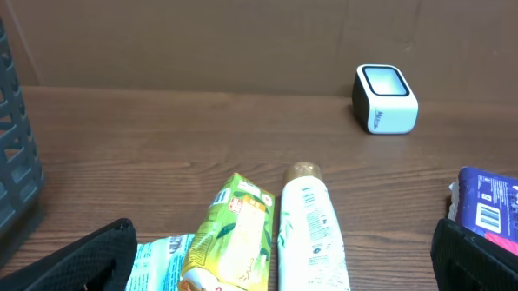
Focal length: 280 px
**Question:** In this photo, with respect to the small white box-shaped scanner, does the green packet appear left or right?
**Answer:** left

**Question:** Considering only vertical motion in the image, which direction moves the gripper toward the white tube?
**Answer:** down

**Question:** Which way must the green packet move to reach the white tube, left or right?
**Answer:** right

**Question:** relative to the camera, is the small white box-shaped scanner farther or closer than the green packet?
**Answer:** farther

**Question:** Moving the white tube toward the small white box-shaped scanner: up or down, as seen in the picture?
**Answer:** up

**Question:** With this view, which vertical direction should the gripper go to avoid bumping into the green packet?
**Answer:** up

